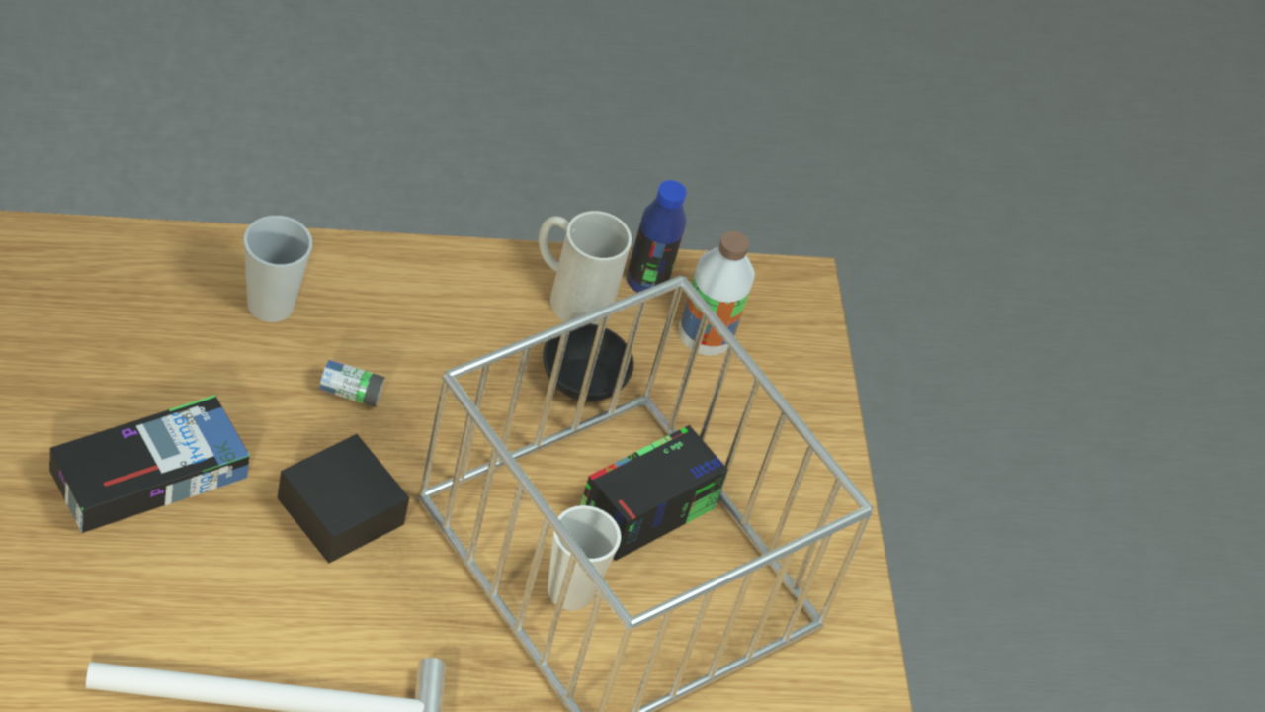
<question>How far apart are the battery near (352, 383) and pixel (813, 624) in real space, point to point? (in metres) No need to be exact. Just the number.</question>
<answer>0.5</answer>
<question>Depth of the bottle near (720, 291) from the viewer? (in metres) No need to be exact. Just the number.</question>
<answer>2.8</answer>
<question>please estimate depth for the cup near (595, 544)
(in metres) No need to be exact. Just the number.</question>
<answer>2.6</answer>
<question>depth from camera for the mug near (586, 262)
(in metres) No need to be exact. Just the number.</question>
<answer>2.8</answer>
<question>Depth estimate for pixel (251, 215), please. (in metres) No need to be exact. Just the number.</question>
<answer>4.1</answer>
